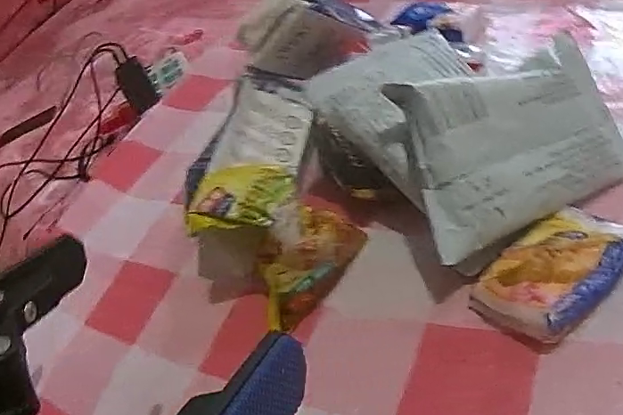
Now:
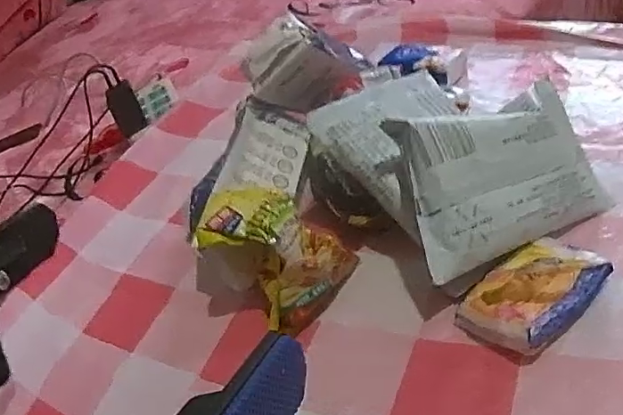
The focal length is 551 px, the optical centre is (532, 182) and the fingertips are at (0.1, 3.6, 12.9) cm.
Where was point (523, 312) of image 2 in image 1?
[542, 294]
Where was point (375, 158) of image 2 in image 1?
[379, 127]
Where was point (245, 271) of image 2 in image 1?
[246, 253]
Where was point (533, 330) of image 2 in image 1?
[552, 316]
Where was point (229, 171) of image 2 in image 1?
[226, 147]
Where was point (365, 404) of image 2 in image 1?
[371, 399]
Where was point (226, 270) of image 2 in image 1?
[225, 254]
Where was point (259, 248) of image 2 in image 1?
[255, 230]
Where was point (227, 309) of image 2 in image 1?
[229, 295]
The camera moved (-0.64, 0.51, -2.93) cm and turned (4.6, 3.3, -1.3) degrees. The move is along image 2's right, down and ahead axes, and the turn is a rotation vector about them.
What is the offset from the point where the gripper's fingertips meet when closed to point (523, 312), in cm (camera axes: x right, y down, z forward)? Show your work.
Same point in image 1: (542, 294)
Lens distortion: small
Without the rotation = (542, 294) rotated by (-4.6, -3.3, 1.3) degrees = (507, 341)
Parallax in y = 341 - 312 = 29 px
Pixels from centre = 341 - 182 = 159 px
Depth = (focal length * move down - pixels from centre * move ahead) / parallax = (551 * 0.51 - 159 * (-2.93)) / 29 = (281.01 - (-465.87)) / 29 = 746.88 / 29 = 25.8 cm
Right of the camera = (x - centre x) * depth / focal length = (523 - 532) * 25.8 / 551 = -0.4 cm
Down from the camera = (y - centre y) * depth / focal length = (312 - 182) * 25.8 / 551 = 6.1 cm
From the fingertips = (right, down, depth) - fingertips = (-0.4, 6.1, 25.8) - (0.1, 3.6, 12.9) = (-0.5, 2.5, 12.9) cm
If I closed now, would that point be between the fingertips? no
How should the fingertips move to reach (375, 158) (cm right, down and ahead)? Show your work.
Same point in image 1: (379, 127)
Lens distortion: small
Without the rotation = (379, 127) rotated by (-4.6, -3.3, 1.3) degrees = (346, 167)
Parallax in x = 346 - 375 = -29 px
Pixels from centre = 346 - 532 = -186 px
Depth = (focal length * move right - pixels from centre * move ahead) / parallax = (551 * (-0.64) - (-186) * (-2.93)) / (-29) = (-352.64 - 544.98) / (-29) = -897.62 / (-29) = 31.0 cm
Right of the camera ≈ -9.1 cm
Down from the camera ≈ -1.4 cm
From the fingertips = (right, down, depth) - fingertips = (-9.1, -1.4, 31.0) - (0.1, 3.6, 12.9) = (-9.2, -5.0, 18.1) cm
If I closed now, would that point be between the fingertips? no
